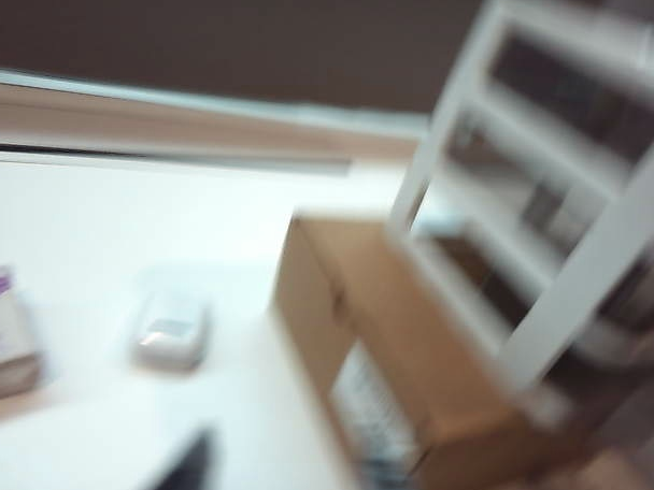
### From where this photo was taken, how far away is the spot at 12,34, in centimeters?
50.2

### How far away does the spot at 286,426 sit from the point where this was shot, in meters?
0.285

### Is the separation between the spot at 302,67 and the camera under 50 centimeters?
No

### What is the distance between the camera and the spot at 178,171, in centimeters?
48.1

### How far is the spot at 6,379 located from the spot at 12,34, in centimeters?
40.6

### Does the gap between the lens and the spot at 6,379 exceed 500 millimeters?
No

